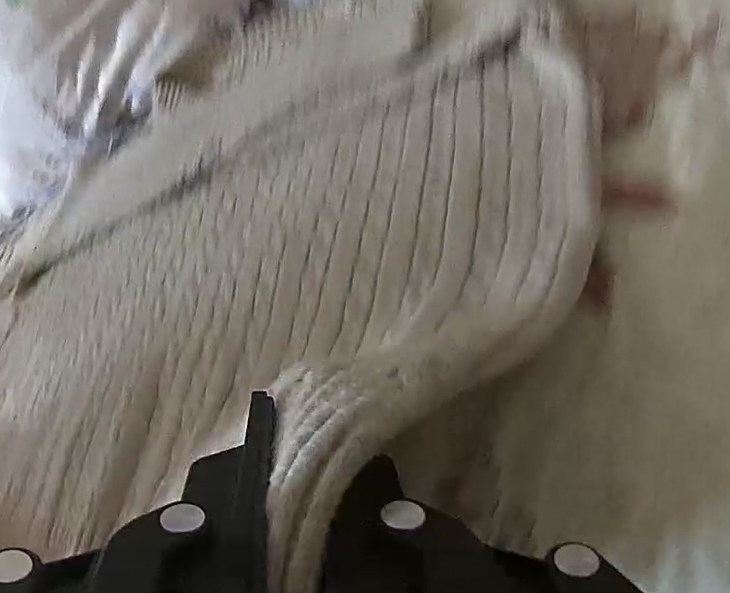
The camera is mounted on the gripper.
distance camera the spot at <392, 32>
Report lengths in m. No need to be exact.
0.34 m from the camera.
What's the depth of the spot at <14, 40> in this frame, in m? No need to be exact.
0.45 m, roughly.
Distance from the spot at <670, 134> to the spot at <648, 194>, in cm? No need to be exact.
The distance is about 3 cm.
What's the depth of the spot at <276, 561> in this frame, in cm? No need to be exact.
Close to 8 cm.
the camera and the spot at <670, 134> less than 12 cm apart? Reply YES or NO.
NO
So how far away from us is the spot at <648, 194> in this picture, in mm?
Roughly 171 mm.
